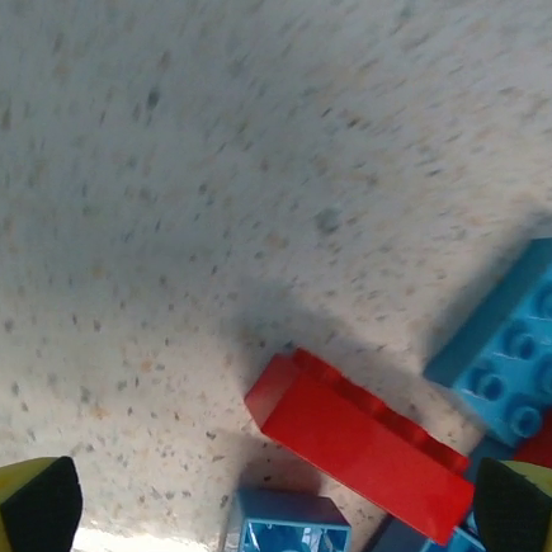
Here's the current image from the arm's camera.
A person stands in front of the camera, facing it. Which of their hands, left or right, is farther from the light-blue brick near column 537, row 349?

Right

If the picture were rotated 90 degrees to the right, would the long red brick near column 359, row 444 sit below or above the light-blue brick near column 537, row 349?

Above

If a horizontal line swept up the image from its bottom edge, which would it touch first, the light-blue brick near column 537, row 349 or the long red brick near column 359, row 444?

The long red brick

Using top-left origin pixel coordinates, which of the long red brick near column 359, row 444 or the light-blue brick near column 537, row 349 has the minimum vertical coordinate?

The light-blue brick

